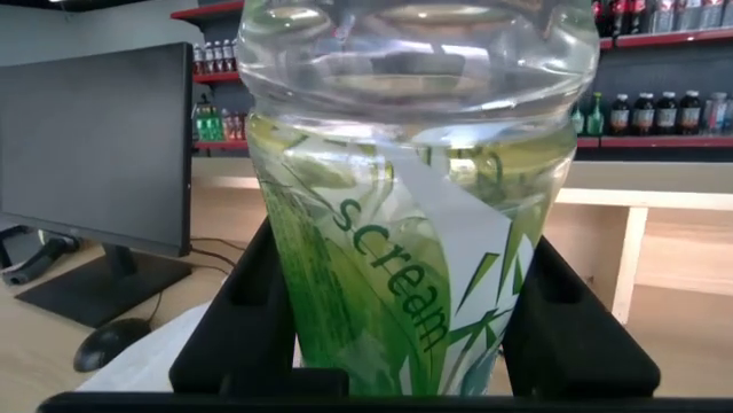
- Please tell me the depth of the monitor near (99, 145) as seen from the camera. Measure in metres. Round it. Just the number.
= 0.45
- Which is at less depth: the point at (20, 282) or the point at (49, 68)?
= point at (49, 68)
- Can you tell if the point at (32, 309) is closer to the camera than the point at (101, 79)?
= No.
